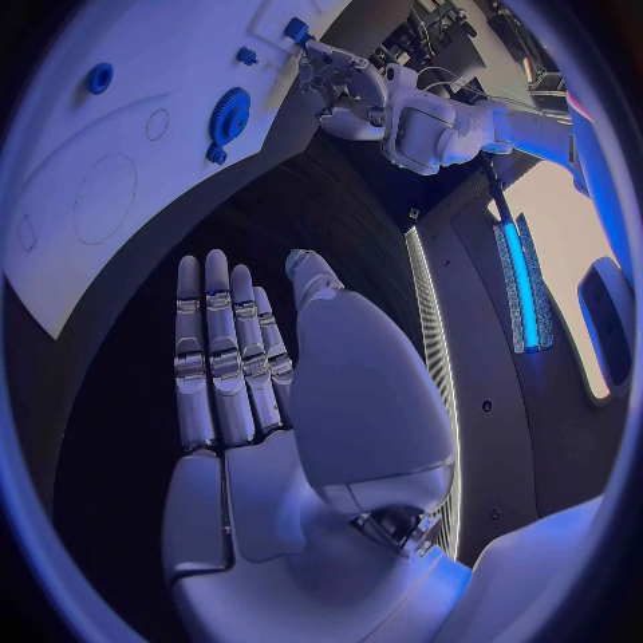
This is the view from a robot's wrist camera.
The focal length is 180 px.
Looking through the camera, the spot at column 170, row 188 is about 14.1 centimetres away.
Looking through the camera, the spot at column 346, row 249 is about 113.2 centimetres away.
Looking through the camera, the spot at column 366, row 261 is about 125.8 centimetres away.
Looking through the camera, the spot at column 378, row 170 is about 214.7 centimetres away.
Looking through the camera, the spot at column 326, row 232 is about 104.9 centimetres away.
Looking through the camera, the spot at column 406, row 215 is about 241.8 centimetres away.
